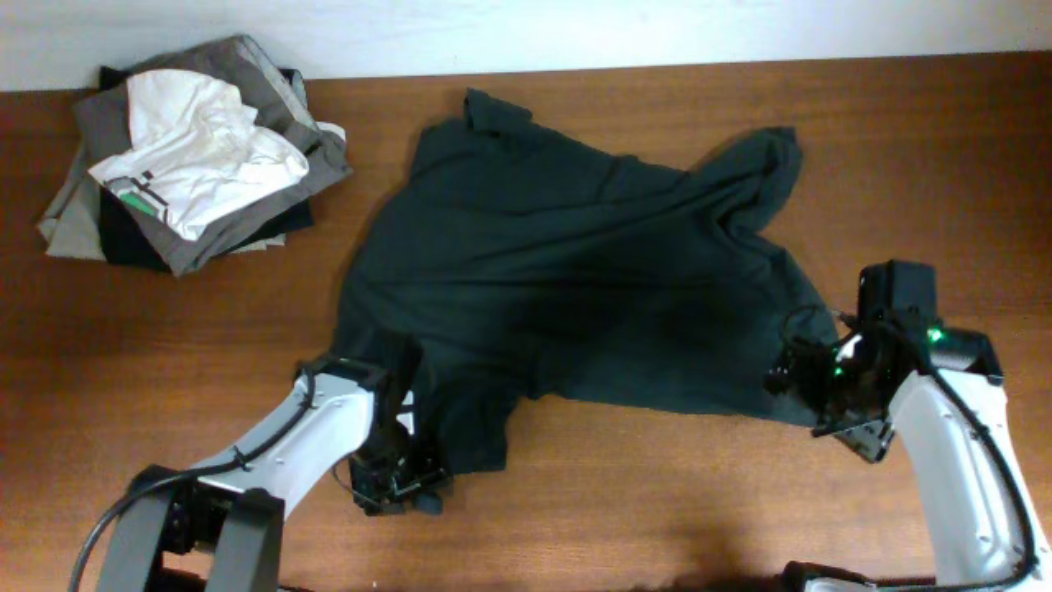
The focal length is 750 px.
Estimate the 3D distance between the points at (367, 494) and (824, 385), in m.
0.471
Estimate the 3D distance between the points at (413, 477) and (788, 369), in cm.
39.9
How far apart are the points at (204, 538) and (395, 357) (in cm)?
28.2
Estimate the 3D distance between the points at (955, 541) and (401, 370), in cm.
49.1
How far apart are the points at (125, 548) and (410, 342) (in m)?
0.360
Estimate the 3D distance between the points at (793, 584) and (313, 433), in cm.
46.8
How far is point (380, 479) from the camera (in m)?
0.763
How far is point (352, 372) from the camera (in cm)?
64.7
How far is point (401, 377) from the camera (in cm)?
74.9
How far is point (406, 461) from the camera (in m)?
0.764
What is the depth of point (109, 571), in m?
0.440
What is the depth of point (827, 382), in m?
0.713
